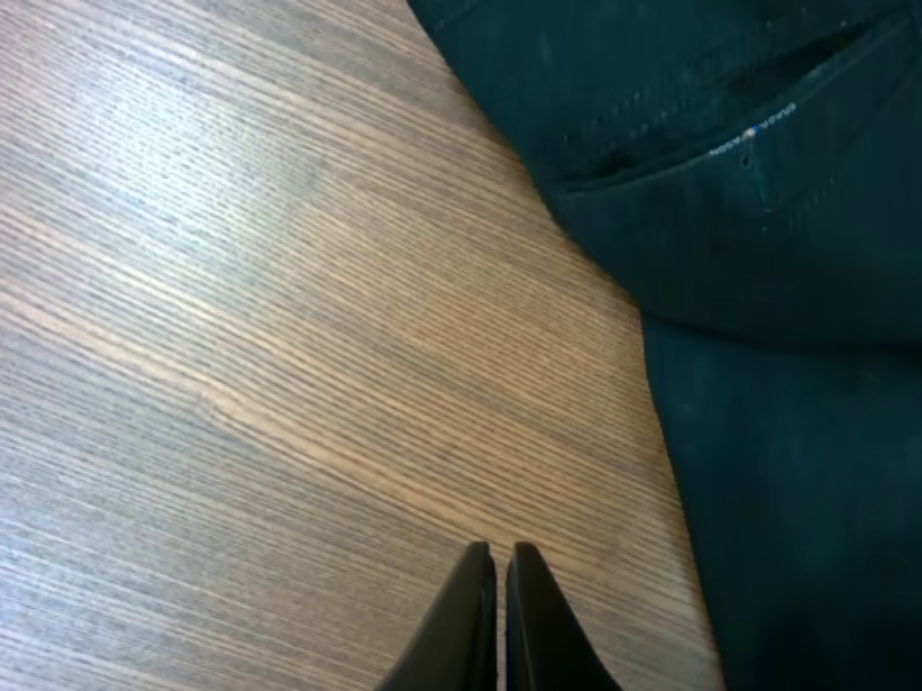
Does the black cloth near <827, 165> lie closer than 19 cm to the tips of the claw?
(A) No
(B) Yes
B
